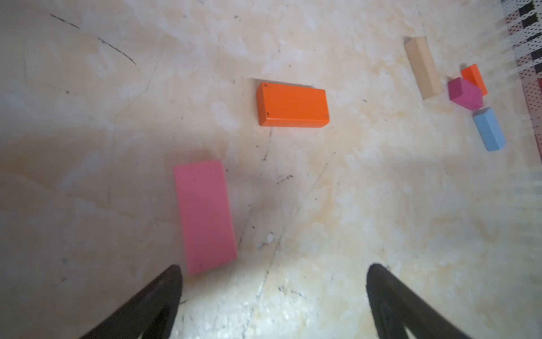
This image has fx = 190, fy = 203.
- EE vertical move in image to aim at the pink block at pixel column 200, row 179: up
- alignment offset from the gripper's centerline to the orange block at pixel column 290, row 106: 14 mm right and 60 mm up
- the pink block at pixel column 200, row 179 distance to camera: 119 mm
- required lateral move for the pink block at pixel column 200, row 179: left
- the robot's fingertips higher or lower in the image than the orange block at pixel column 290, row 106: lower
